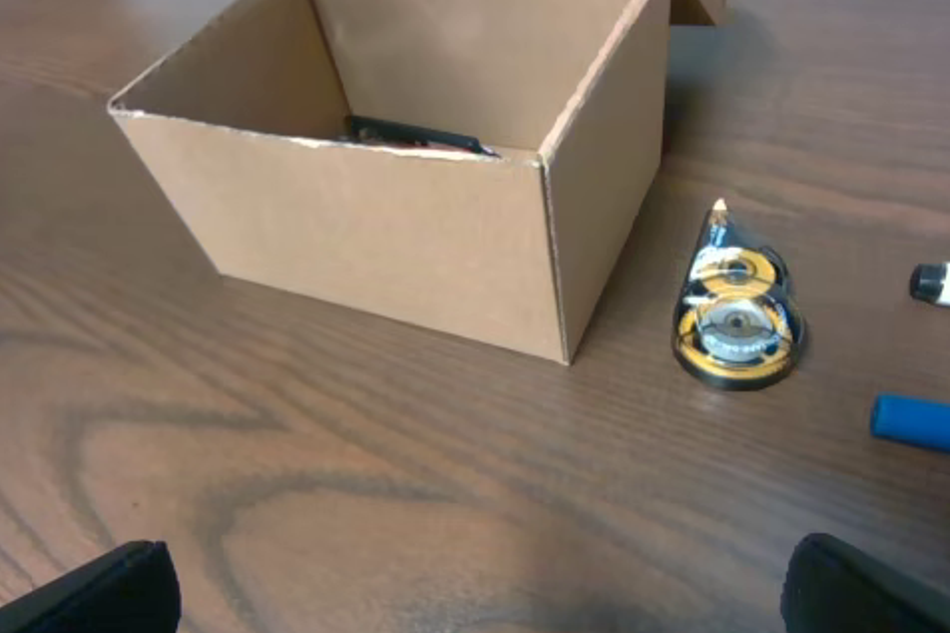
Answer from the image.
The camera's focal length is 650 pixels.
**Question:** Left or right in the image: which way should the black cap at pixel column 929, row 272 be moved to line up with the gripper?
**Answer:** Left

**Question:** Can you tell me whether moving the gripper 10 centimetres forward would bring its fingertips beyond the black cap at pixel column 929, row 272? (yes/no)
**Answer:** No

